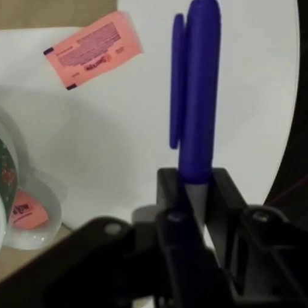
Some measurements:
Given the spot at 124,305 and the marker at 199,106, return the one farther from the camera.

The farther one is the marker at 199,106.

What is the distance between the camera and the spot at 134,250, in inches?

Looks like 5 in.

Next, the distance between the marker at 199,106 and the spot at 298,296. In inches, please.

Approximately 3 in.

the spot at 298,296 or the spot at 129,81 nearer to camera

The spot at 298,296 is closest.

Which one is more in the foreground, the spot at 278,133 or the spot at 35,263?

That's the spot at 35,263.

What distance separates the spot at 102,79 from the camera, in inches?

Close to 13 in.

